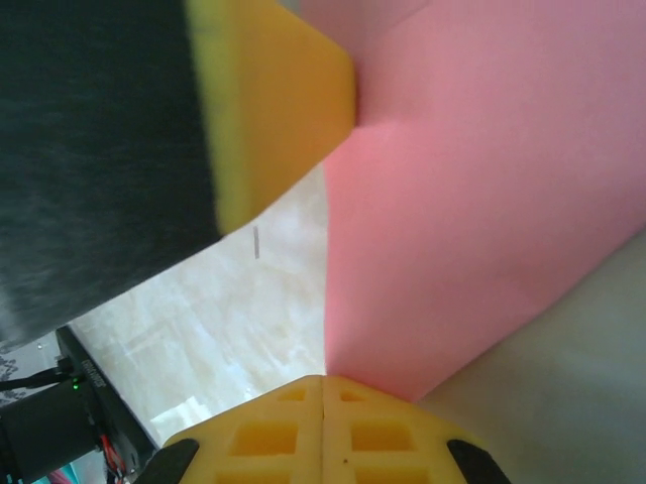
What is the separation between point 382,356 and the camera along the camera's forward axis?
3.54 inches

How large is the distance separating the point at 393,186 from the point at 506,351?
0.04 m

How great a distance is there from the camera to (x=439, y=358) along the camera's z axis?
80 mm

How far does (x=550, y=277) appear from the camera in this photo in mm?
62

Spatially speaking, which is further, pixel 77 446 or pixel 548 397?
pixel 77 446

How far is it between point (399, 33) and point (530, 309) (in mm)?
53

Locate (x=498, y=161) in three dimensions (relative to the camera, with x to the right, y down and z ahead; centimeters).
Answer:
(2.8, -1.4, 6.3)

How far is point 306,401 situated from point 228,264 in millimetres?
65

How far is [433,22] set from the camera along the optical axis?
0.07 metres

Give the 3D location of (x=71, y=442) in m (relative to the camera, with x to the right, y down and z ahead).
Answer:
(-0.191, 0.149, 0.298)

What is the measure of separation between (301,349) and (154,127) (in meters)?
0.08

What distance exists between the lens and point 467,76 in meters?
0.06

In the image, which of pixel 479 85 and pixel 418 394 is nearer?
pixel 479 85

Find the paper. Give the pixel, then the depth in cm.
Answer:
[485,202], 6.6 cm

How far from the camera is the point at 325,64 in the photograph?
65mm

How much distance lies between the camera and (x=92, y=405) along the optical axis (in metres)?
0.30

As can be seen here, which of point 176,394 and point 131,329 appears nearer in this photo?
point 176,394

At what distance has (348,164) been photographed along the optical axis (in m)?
0.09
